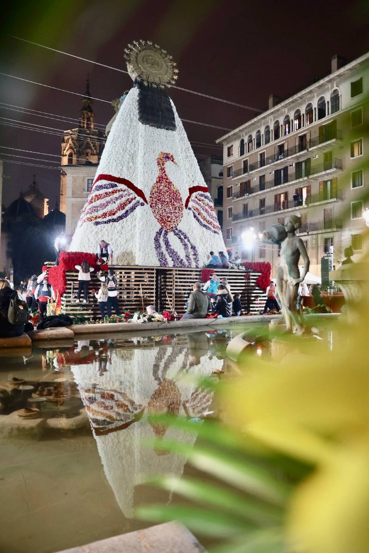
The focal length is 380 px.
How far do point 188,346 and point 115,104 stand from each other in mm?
13801

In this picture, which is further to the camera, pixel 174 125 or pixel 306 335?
pixel 174 125

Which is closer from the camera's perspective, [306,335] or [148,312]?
[306,335]

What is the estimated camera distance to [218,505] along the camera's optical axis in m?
0.59

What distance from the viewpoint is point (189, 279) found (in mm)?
15188

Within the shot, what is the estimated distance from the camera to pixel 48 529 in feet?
7.25

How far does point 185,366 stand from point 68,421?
2908 mm

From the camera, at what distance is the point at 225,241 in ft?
125

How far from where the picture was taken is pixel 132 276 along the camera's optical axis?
1418 centimetres

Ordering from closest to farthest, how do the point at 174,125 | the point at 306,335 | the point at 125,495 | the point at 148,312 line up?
the point at 306,335, the point at 125,495, the point at 148,312, the point at 174,125

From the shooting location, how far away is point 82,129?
160 ft

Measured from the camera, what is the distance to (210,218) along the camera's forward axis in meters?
17.1

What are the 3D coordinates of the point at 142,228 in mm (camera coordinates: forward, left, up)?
(15273, 1672, 1912)

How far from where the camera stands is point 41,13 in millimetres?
854

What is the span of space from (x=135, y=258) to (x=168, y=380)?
988cm

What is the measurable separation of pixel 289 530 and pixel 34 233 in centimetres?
4614

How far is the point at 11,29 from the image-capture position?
3.11 ft

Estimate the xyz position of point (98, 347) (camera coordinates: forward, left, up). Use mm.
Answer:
(8578, 1928, -1586)

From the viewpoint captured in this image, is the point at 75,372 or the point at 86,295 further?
the point at 86,295

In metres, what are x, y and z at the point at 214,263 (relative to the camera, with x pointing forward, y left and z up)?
(15.95, -1.26, 0.54)

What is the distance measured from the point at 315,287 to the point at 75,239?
10.1 meters

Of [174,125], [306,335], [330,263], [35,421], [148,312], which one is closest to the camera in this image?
[306,335]

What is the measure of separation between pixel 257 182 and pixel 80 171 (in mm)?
16801
